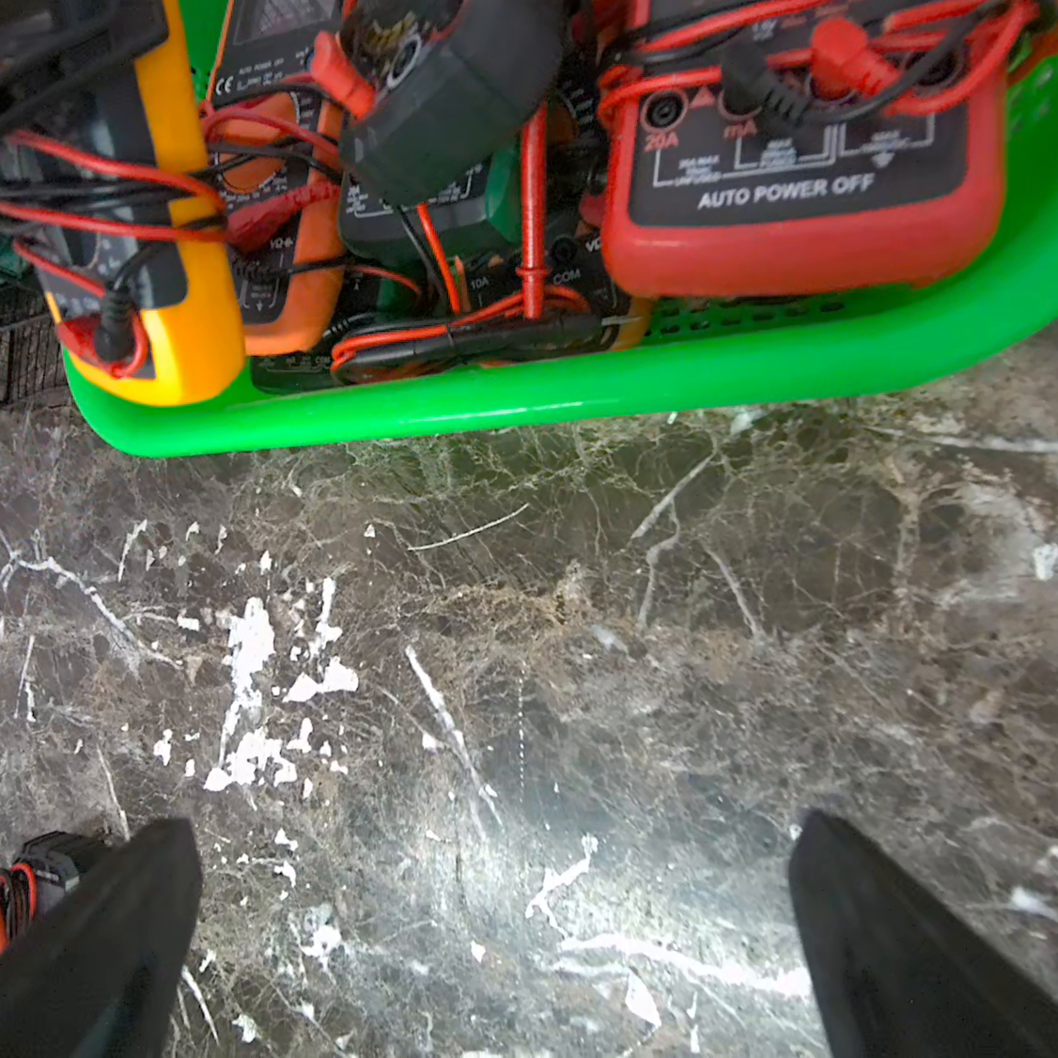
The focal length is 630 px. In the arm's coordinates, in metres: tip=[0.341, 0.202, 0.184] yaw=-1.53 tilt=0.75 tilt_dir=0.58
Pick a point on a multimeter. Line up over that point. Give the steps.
Multimeter: at (865, 202)
Where the gripper would land: (684, 702)
Offset right in the image ≈ 0.062 m
Offset up in the image ≈ 0.117 m
Image right, in the arm's axes = (cos(yaw), sin(yaw)) = (cos(-1.53), sin(-1.53)) = (0.041, -0.999)
Image up, in the arm's axes = (-sin(yaw), cos(yaw)) = (0.999, 0.041)
Move = offset right · image right + offset up · image up = 0.062 · (0.041, -0.999) + 0.117 · (0.999, 0.041) = (0.119, -0.057) m
Target = tip + move = (0.341, 0.202) + (0.119, -0.057) = (0.460, 0.145) m
Length of the move = √(0.119² + (-0.057)²) = 0.132 m
Already lined up (within 0.02 m)? 0.132 ≥ 0.02, so no
